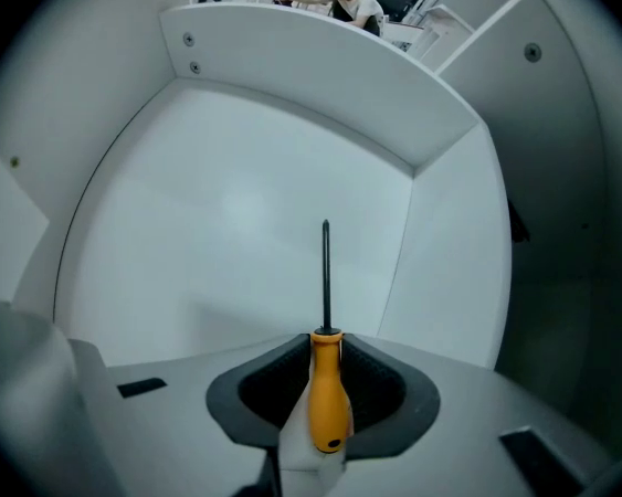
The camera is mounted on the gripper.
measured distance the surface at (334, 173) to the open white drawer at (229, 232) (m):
0.091
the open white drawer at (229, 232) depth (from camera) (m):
0.108
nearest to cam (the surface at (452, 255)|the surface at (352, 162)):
surface at (452, 255)
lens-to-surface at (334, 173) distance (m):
0.129
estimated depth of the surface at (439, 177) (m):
0.107
